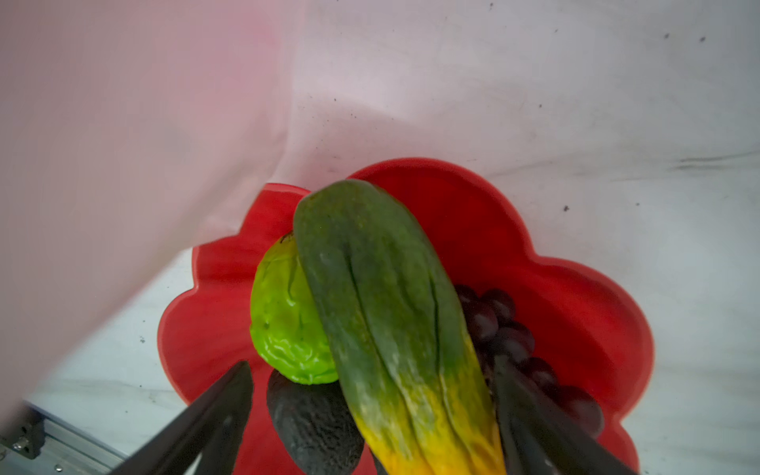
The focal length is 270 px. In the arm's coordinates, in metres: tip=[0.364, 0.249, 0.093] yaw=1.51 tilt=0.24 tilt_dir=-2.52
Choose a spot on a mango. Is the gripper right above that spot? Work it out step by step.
Mango: at (382, 308)
Spot straight below the gripper: (373, 380)
Offset right in the image ~ 0.004 m
Offset up in the image ~ 0.032 m
Image right, in the arm's axes = (cos(yaw), sin(yaw)) = (cos(1.51), sin(1.51)) = (0.061, 0.998)
Image up, in the arm's axes = (-sin(yaw), cos(yaw)) = (-0.998, 0.061)
Move = offset right * image right + offset up * image up = 0.004 * (0.061, 0.998) + 0.032 * (-0.998, 0.061) = (-0.032, 0.006) m
Target = tip + move = (0.364, 0.249) + (-0.032, 0.006) = (0.332, 0.255) m
Distance to move = sqrt((-0.032)**2 + 0.006**2) = 0.033 m
Lined up (within 0.02 m)? 0.033 >= 0.02, so no
